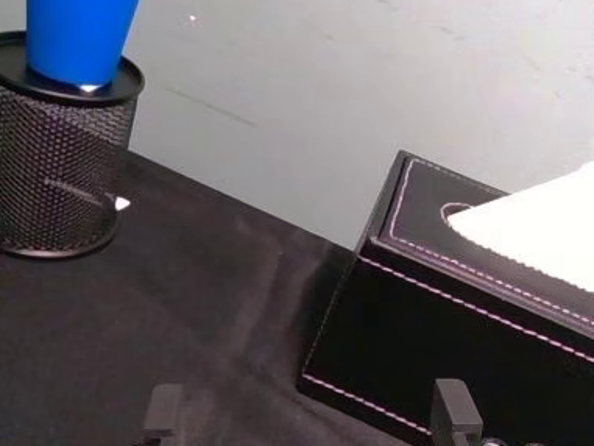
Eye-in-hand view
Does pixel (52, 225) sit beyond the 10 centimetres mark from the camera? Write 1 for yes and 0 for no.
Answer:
1
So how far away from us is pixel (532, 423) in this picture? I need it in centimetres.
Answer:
27.8 centimetres, roughly.
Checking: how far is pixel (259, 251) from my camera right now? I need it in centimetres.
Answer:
39.9 centimetres.
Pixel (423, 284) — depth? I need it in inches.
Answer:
I'd estimate 10.4 inches.
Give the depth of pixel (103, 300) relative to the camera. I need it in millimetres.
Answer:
That's 313 millimetres.
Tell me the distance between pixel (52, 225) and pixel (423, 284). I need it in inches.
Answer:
About 7.5 inches, straight-line.
